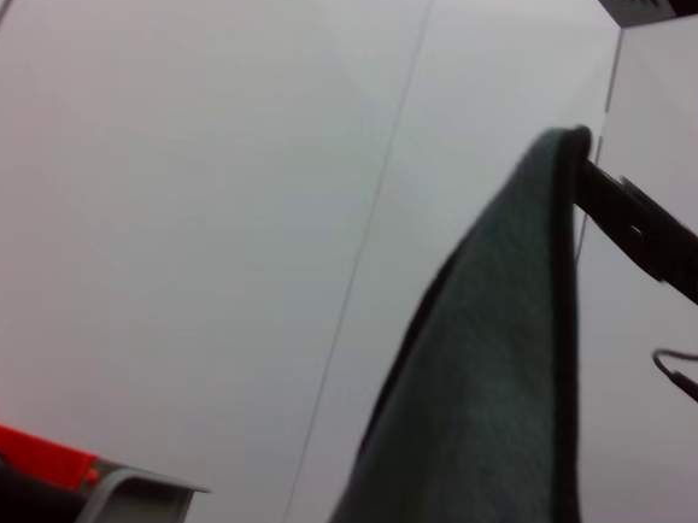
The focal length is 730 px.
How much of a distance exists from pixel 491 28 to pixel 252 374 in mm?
549

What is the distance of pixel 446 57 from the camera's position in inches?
33.97

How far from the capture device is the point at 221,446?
0.63 metres

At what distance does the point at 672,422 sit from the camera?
0.88 metres

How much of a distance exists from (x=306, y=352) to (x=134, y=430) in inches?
7.21

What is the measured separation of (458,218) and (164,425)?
428 mm

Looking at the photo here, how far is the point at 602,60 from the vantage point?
1.12m

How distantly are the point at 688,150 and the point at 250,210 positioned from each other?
66.8cm

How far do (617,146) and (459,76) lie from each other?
328 mm

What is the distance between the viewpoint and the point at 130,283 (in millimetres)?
572

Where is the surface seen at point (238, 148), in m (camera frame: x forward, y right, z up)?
(0.648, -0.098, 0.099)

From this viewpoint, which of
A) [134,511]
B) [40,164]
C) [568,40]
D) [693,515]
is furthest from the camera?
[568,40]

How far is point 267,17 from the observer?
0.68 meters

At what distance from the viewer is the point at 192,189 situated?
61.3 cm

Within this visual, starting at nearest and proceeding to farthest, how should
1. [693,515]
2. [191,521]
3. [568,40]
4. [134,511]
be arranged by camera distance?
[134,511], [191,521], [693,515], [568,40]

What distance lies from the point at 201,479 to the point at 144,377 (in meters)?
0.10

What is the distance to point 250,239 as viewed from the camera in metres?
0.65

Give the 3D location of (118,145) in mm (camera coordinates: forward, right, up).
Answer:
(570, -177, 90)

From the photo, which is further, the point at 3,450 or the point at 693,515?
the point at 693,515

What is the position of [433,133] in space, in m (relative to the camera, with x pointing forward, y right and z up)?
(0.836, 0.096, 0.146)

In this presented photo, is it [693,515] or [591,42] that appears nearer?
[693,515]

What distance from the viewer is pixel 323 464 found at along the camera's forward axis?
2.335 feet

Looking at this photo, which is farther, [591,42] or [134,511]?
[591,42]
